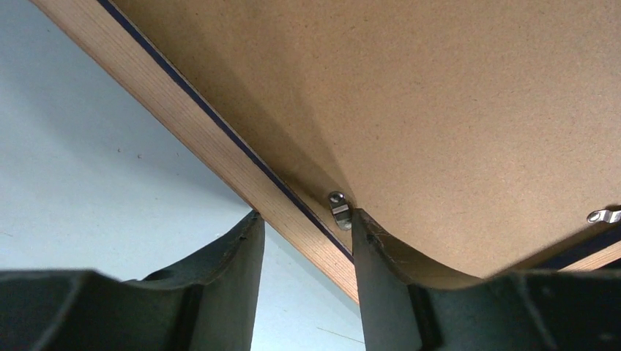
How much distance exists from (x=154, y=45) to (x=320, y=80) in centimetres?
6.0

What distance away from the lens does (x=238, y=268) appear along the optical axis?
0.297ft

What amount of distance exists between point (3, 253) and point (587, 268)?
0.31 meters

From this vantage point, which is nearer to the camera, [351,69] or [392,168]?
[351,69]

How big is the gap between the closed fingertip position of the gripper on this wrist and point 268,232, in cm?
3.0

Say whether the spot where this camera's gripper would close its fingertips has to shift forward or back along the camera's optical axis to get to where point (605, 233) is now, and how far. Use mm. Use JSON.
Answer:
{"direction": "forward", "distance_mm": 26}

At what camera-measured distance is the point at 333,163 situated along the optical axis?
0.14m

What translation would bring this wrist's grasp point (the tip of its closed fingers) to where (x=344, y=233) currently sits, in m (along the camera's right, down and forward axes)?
(0.018, 0.010, 0.011)

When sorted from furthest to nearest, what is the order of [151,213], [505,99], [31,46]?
[151,213] > [505,99] > [31,46]

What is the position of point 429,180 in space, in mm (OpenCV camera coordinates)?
(56, 2, 151)

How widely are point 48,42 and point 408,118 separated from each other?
139 mm

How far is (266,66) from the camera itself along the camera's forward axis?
118mm

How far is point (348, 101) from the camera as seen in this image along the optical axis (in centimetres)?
12.7

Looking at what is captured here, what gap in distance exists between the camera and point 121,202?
0.15 m

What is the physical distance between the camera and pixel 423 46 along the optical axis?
11.9 cm

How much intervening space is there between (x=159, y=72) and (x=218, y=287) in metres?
0.07

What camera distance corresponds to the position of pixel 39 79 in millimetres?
118

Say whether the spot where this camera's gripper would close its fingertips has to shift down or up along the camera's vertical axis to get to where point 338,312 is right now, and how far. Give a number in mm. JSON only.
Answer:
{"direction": "down", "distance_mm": 71}

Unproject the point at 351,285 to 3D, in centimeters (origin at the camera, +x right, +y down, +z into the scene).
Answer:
(2.1, 5.8, 16.6)

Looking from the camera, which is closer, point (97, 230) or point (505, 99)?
point (505, 99)

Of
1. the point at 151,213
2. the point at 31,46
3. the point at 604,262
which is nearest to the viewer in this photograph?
the point at 31,46

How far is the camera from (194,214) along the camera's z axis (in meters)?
0.16

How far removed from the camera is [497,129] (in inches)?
5.52

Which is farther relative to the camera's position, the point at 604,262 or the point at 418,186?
the point at 604,262

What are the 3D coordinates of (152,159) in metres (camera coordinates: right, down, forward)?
(-0.071, -0.007, 0.139)

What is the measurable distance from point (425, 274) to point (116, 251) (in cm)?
15.9

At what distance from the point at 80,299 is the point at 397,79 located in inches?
4.71
